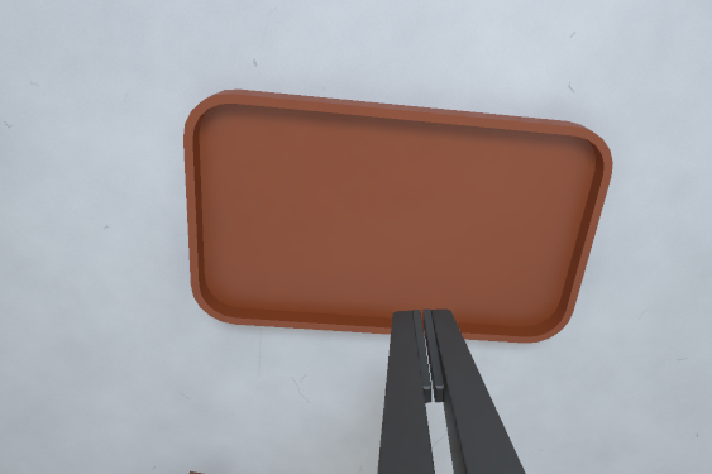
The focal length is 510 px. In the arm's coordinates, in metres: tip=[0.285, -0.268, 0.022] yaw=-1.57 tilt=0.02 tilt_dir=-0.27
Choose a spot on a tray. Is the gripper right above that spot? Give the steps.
Tray: at (388, 214)
Where the gripper would land: (402, 199)
Gap right in the image ≈ -0.006 m
Gap up in the image ≈ -0.007 m
Image right, in the arm's axes = (cos(yaw), sin(yaw)) = (cos(-1.57), sin(-1.57)) = (0.001, -1.000)
Image up, in the arm's axes = (-sin(yaw), cos(yaw)) = (1.000, 0.001)
Move = gap right × image right + gap up × image up = -0.006 × (0.001, -1.000) + (-0.007) × (1.000, 0.001) = (-0.007, 0.006) m
New position = tip + move = (0.285, -0.268) + (-0.007, 0.006) = (0.278, -0.262) m
Distance to move = √((-0.007)² + 0.006²) = 0.009 m
Lined up (within 0.02 m)? 0.009 < 0.02, so yes
